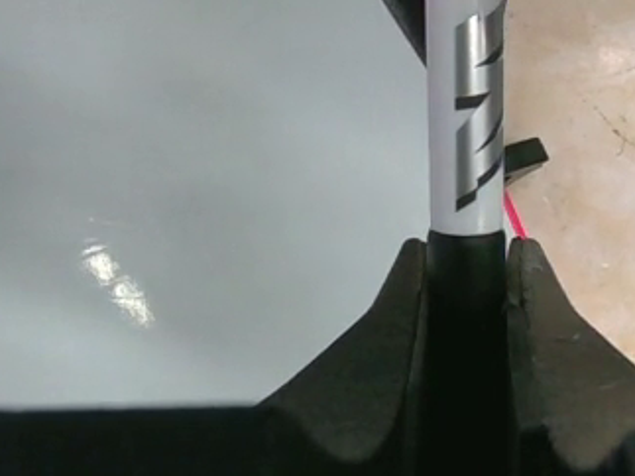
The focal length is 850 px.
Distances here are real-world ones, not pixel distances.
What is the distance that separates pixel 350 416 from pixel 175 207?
0.215 metres

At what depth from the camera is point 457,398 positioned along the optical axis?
0.111 meters

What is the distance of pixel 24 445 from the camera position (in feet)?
0.122

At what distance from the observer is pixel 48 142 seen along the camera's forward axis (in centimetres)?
26.7

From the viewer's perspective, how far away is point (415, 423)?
7.6cm

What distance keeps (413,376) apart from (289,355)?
20.9cm

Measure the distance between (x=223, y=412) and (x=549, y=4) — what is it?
0.423 meters

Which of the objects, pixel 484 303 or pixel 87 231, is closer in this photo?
pixel 484 303

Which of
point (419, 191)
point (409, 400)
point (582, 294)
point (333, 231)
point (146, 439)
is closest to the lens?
point (146, 439)

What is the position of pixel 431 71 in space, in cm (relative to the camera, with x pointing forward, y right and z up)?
(10.9, 1.5, 2.2)

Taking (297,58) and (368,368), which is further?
(297,58)

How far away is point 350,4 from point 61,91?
142 millimetres

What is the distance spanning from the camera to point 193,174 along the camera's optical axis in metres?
0.293

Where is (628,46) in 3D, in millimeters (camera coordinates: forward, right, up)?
(415, 161, 99)

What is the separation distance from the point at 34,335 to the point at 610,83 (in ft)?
0.976

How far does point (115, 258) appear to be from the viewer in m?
0.269

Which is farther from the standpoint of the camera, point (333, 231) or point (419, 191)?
point (419, 191)

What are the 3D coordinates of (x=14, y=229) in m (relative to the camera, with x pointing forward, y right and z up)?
(0.255, -0.082, 0.003)

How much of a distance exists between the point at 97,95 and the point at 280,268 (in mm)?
82

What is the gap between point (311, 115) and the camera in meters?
0.334

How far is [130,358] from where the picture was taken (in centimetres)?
26.4

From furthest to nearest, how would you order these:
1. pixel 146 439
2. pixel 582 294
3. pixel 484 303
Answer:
pixel 582 294
pixel 484 303
pixel 146 439

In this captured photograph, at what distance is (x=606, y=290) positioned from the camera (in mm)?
411
